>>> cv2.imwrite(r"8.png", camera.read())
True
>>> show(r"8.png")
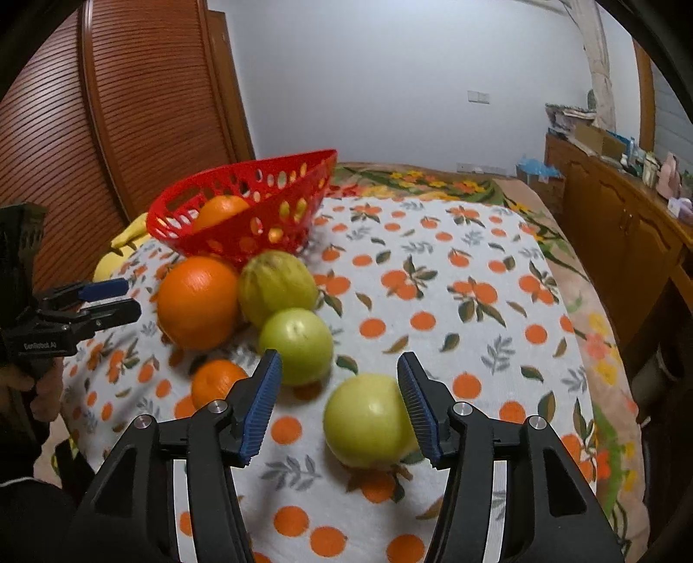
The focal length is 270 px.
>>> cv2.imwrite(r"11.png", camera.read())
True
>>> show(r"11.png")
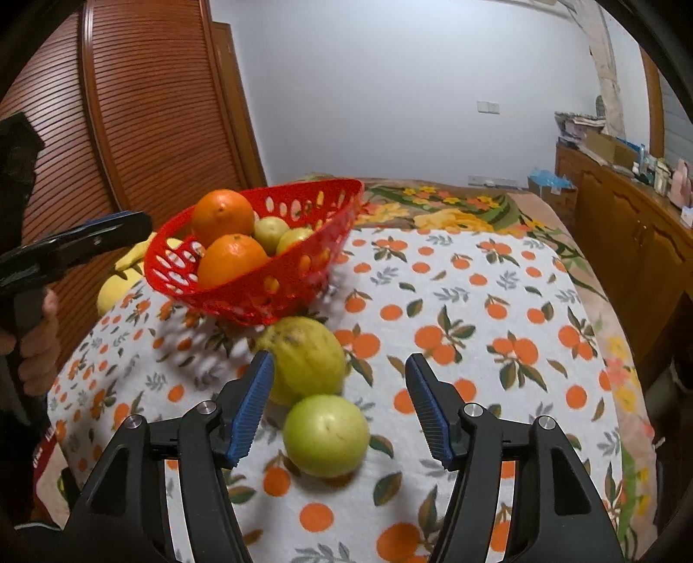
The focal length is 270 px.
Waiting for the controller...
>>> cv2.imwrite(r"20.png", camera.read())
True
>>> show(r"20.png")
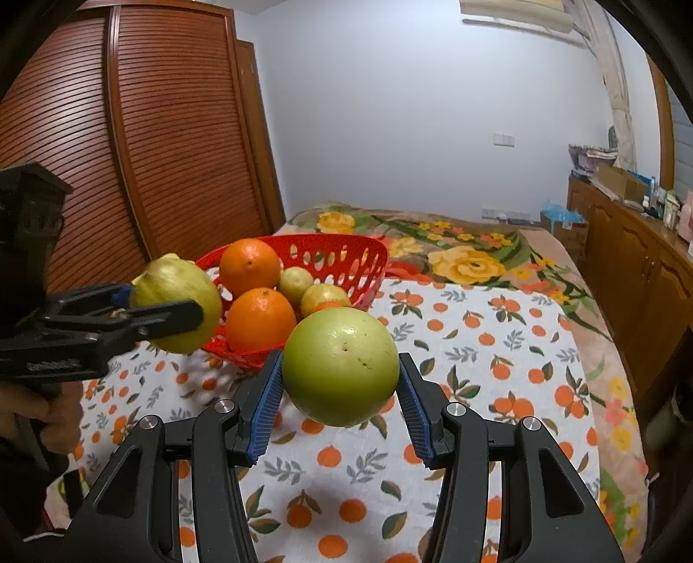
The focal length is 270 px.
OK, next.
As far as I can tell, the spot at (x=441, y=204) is 197.6 centimeters from the camera.
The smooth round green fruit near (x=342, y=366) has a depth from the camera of 8.7 centimeters.
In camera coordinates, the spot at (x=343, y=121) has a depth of 184.7 centimeters.
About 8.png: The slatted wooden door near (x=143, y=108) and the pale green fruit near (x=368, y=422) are 122.3 centimeters apart.
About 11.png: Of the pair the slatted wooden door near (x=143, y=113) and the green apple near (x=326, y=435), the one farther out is the slatted wooden door.
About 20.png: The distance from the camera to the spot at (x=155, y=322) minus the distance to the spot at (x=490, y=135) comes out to -139.0 centimeters.
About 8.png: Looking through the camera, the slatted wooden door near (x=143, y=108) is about 65.2 centimeters away.
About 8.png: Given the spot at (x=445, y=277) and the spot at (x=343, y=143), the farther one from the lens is the spot at (x=343, y=143).
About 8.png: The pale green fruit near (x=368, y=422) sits 11.0 centimeters from the camera.
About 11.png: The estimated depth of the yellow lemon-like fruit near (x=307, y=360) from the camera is 15.1 centimeters.
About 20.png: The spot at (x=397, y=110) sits 165.9 centimeters from the camera.
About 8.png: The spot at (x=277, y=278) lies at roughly 18.4 centimeters from the camera.
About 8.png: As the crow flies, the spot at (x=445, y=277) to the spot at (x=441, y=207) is 15.7 centimeters.
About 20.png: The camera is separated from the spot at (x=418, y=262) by 99.7 centimeters.
